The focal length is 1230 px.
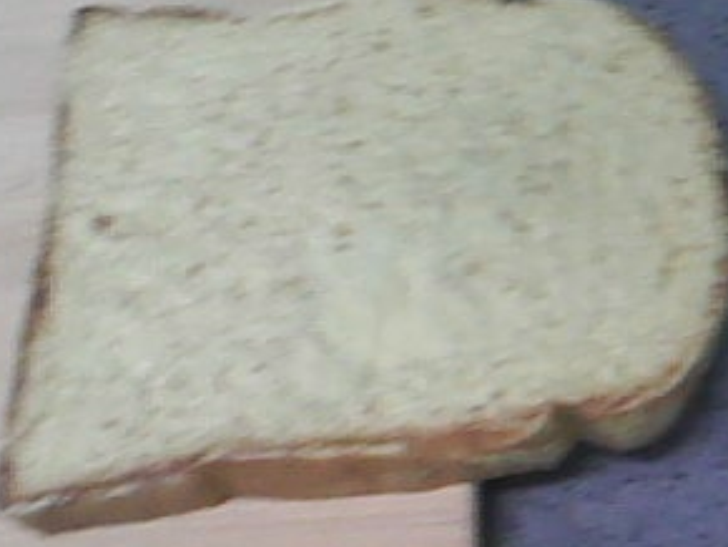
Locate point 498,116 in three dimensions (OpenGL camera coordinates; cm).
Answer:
(2.9, 3.3, -26.3)

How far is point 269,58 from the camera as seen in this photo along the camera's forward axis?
0.919 feet

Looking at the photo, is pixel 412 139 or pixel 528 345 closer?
pixel 528 345

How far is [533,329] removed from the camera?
9.37 inches

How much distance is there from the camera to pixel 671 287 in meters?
0.237

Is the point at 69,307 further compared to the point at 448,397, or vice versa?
the point at 69,307

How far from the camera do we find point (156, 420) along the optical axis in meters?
0.242

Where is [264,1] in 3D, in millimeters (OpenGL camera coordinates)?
(-24, 66, -312)

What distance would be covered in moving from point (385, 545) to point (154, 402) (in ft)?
0.172

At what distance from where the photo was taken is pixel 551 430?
0.757 feet

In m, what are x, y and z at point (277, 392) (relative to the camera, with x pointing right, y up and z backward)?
(-0.017, -0.023, -0.241)

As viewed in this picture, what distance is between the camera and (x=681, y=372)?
0.749 ft

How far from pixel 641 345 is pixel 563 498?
42 mm

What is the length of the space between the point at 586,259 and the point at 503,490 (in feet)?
0.175

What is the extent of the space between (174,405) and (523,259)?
74mm

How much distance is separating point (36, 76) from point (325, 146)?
0.274ft

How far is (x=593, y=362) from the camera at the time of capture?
0.232 meters

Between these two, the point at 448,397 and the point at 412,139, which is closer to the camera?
the point at 448,397

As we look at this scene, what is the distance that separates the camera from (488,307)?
24.2 centimetres

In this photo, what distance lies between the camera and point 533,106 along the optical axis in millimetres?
263

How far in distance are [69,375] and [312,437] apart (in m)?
0.051
